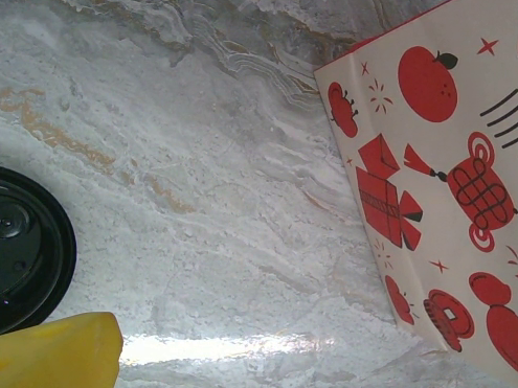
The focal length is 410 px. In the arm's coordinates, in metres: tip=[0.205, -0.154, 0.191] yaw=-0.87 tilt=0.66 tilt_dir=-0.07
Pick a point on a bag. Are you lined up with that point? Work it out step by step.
Bag: at (512, 159)
Where the gripper would land if lowered straight down: (184, 240)
Offset right in the picture ≈ 0.108 m
Offset up in the picture ≈ 0.043 m
Picture right, in the arm's axes = (cos(yaw), sin(yaw)) = (cos(-0.87), sin(-0.87)) = (0.645, -0.764)
Picture up, in the arm's axes = (-sin(yaw), cos(yaw)) = (0.764, 0.645)
Move = offset right * picture right + offset up * picture up = 0.108 * (0.645, -0.764) + 0.043 * (0.764, 0.645) = (0.103, -0.055) m
Target = tip + move = (0.205, -0.154) + (0.103, -0.055) = (0.308, -0.209) m
Length of the move = sqrt(0.103^2 + (-0.055)^2) = 0.117 m
Lined up (within 0.02 m)? 0.117 >= 0.02, so no
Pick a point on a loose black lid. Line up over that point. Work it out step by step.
Loose black lid: at (15, 247)
Where the gripper would land if lowered straight down: (184, 240)
Offset right in the picture ≈ -0.085 m
Offset up in the picture ≈ 0.003 m
Picture right, in the arm's axes = (cos(yaw), sin(yaw)) = (cos(-0.87), sin(-0.87)) = (0.645, -0.764)
Picture up, in the arm's axes = (-sin(yaw), cos(yaw)) = (0.764, 0.645)
Move = offset right * picture right + offset up * picture up = -0.085 * (0.645, -0.764) + 0.003 * (0.764, 0.645) = (-0.053, 0.067) m
Target = tip + move = (0.205, -0.154) + (-0.053, 0.067) = (0.152, -0.087) m
Length of the move = sqrt((-0.053)^2 + 0.067^2) = 0.085 m
Lined up to begin with (within 0.02 m)? 0.085 >= 0.02, so no
